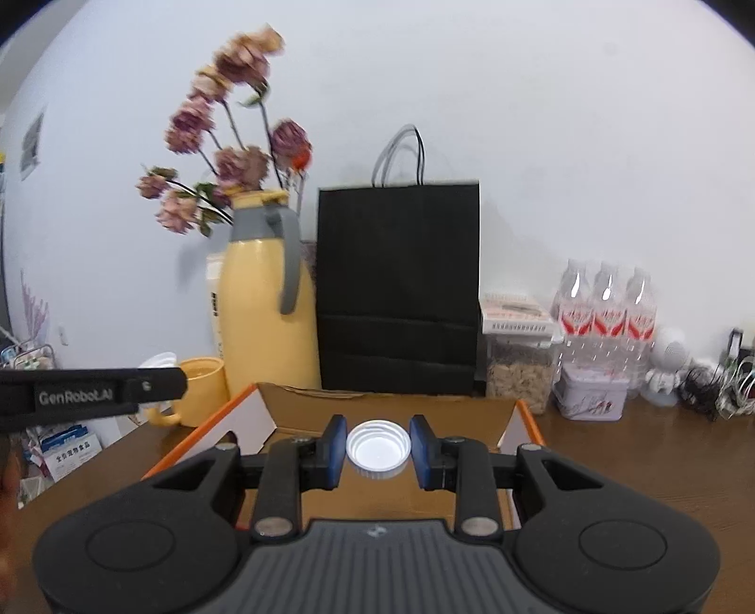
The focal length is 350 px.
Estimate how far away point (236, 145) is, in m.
0.631
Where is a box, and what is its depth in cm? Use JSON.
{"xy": [307, 413], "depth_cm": 43.2}
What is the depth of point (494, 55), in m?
0.448
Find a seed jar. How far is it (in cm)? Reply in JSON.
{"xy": [519, 373], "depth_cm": 47.2}
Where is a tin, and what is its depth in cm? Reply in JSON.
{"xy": [592, 390], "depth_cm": 43.7}
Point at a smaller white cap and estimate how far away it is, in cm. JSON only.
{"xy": [379, 447], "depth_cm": 11.9}
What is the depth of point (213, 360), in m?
0.502
